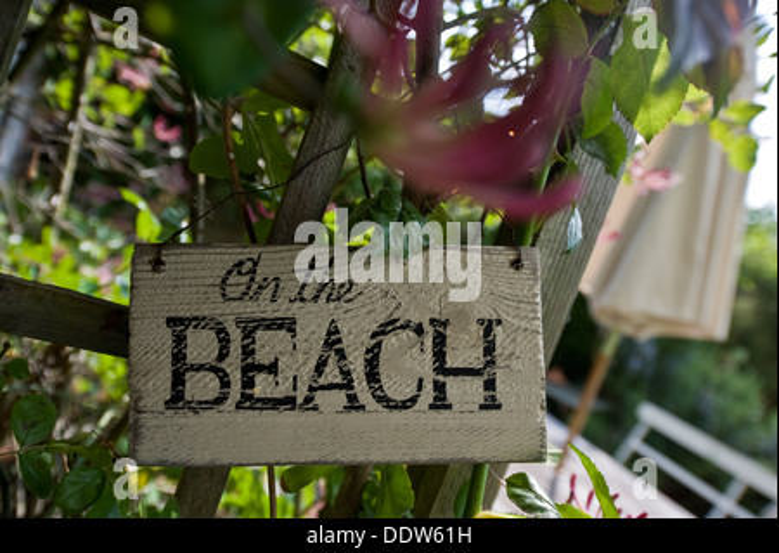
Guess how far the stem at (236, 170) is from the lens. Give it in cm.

53.1 centimetres.

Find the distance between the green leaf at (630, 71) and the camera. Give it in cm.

45.9 centimetres.

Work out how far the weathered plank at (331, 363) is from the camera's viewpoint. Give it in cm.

47.4 centimetres.

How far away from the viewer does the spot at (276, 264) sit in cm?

47.7 centimetres.

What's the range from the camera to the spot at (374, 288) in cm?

47.9 centimetres.

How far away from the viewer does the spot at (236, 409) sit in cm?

47.2 centimetres.

